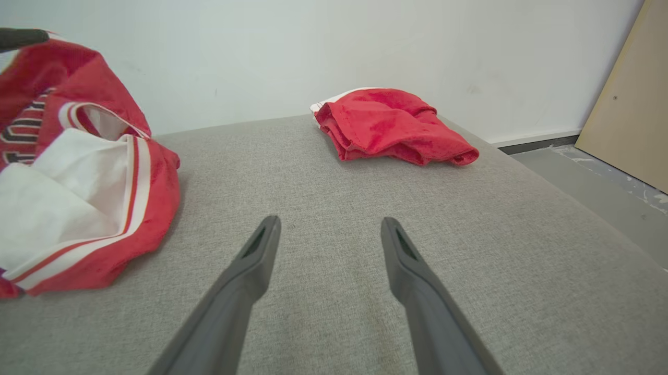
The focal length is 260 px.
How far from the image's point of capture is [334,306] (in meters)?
0.17

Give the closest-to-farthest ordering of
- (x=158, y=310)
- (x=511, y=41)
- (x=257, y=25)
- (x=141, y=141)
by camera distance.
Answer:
(x=158, y=310) < (x=141, y=141) < (x=257, y=25) < (x=511, y=41)

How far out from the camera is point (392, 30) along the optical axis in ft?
2.12

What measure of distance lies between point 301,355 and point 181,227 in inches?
5.65

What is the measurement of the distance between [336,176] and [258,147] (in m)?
0.12

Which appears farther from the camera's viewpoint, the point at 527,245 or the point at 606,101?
the point at 606,101

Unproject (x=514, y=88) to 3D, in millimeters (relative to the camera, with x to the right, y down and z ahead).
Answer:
(609, -327, 838)

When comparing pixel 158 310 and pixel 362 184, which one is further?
pixel 362 184

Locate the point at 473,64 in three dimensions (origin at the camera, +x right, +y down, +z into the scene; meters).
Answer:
(0.419, -0.363, 0.752)

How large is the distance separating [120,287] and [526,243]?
30.8 cm

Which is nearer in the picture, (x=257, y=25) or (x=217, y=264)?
(x=217, y=264)

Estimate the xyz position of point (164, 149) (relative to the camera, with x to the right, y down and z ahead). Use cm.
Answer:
(-15.8, -3.5, 23.9)

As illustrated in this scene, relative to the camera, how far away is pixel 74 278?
0.16m

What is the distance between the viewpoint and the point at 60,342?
0.15 metres

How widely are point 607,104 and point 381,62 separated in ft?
3.04

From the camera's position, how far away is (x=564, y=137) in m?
1.04

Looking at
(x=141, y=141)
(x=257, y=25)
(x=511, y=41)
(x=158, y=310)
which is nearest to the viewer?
(x=158, y=310)

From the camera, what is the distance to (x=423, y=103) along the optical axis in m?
0.35

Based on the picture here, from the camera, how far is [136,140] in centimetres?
21.2

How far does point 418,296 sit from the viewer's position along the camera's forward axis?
2.97 inches

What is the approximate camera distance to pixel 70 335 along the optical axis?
0.15 m

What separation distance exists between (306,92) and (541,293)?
25.24 inches

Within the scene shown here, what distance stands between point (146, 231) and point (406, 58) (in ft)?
2.35
